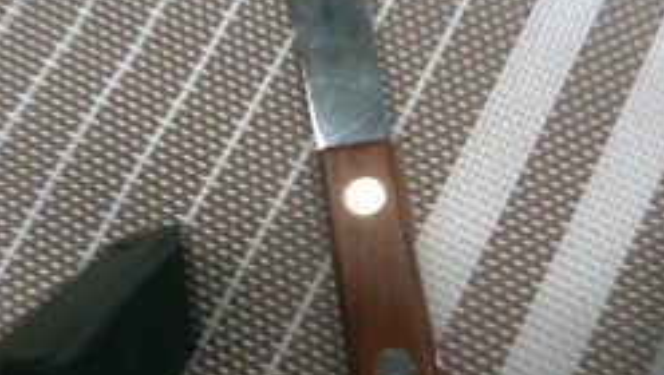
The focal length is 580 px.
<question>How far back from the lens is the surface at (614, 121)? Tell me briefly.</question>
<answer>I'd say 4.0 inches.</answer>
<question>distance camera the surface at (598, 17)
Tell me briefly.</question>
<answer>Its depth is about 4.1 inches.</answer>
<question>Distance of the knife from the lens? Tell me briefly.</question>
<answer>That's 3.2 inches.</answer>
